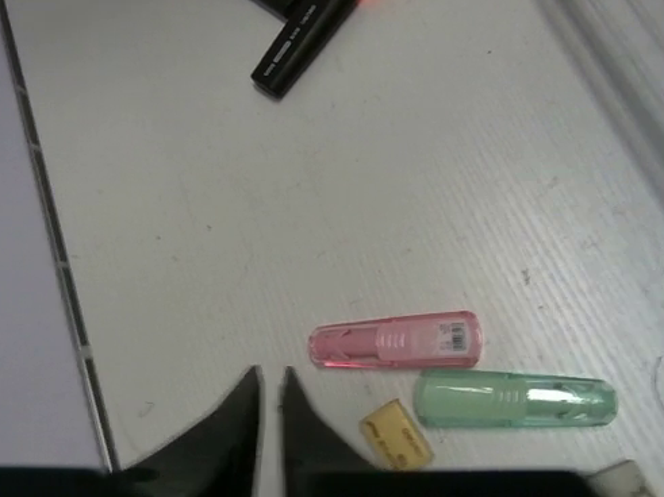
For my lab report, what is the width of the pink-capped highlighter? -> I'd put it at 1.0 inches.
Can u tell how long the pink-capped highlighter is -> Around 3.4 inches, longest side.
